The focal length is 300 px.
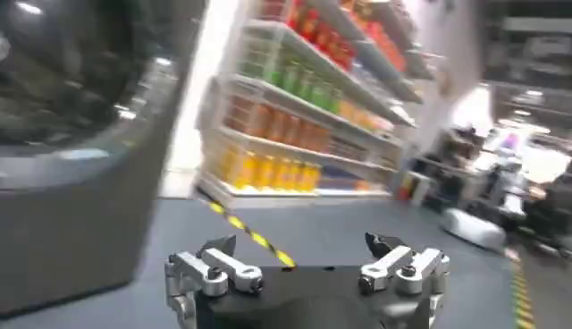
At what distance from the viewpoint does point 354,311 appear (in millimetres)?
138

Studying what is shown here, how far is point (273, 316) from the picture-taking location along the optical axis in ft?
0.464

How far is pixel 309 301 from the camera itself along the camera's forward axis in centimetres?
13.9

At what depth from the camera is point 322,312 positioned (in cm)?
13.9

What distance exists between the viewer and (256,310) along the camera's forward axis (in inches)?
5.48

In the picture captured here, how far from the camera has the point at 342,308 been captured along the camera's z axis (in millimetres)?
139
